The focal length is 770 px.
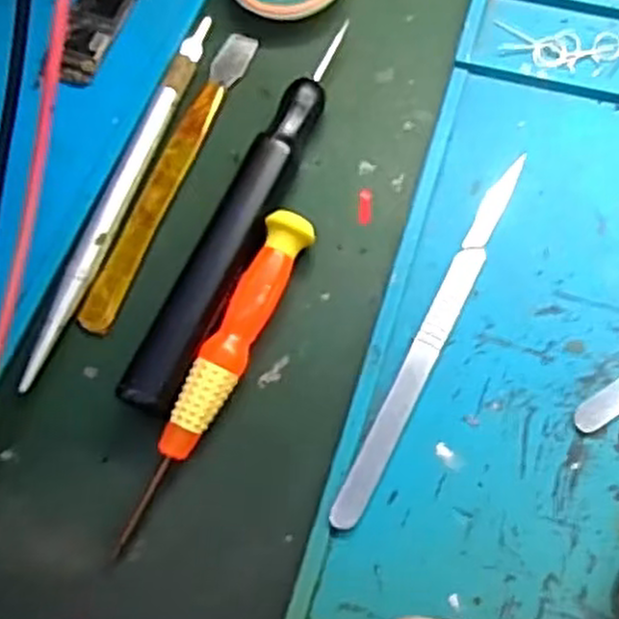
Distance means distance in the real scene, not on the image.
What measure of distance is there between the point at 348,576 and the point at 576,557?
67 millimetres

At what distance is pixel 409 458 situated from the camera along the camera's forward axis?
23.2 cm

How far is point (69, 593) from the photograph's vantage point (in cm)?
23.8

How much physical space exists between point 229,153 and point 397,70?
0.223 feet

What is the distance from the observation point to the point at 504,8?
277 millimetres

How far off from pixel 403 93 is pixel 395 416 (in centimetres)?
11.8

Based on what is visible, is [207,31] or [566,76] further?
[207,31]

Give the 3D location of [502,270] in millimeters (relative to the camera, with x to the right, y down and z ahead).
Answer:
(63, -13, 245)

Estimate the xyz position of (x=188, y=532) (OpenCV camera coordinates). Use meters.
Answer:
(-0.036, 0.067, 0.239)

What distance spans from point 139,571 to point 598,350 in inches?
6.09

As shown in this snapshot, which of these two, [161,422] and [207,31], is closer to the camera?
[161,422]

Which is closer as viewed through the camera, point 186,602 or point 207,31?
point 186,602

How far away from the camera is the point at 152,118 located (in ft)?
0.916

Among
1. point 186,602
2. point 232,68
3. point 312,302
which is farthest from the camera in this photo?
point 232,68

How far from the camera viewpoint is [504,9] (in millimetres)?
277

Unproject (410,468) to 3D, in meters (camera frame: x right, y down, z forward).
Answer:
(0.031, 0.048, 0.231)

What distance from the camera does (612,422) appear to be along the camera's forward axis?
0.225 m

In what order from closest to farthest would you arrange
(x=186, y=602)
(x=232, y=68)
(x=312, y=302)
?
1. (x=186, y=602)
2. (x=312, y=302)
3. (x=232, y=68)

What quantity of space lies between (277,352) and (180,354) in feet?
0.098

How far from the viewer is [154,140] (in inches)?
10.96

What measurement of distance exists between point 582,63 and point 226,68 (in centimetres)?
12.9

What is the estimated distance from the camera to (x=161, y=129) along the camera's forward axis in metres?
0.280

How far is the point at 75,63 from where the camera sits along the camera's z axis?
292 millimetres
